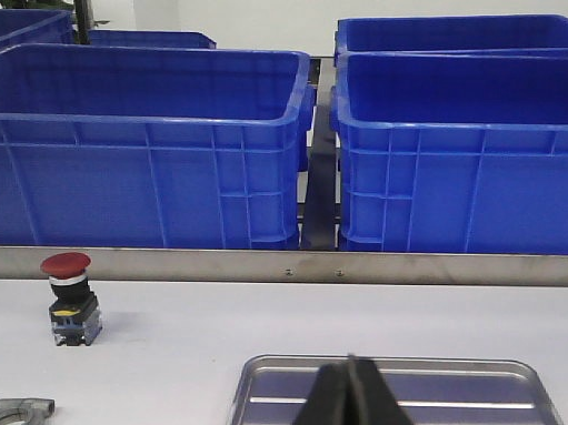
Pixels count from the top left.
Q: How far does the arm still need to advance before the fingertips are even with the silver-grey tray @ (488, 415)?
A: 0.242 m.
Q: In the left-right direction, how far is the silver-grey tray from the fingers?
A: Right 0.106 m.
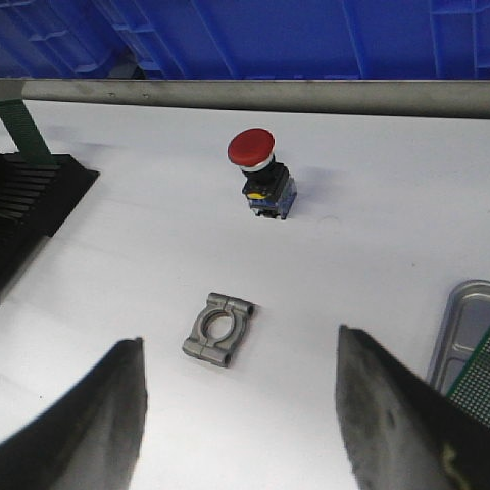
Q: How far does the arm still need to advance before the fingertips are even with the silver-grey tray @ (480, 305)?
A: 0.195 m.
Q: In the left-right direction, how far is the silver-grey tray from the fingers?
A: Right 0.157 m.
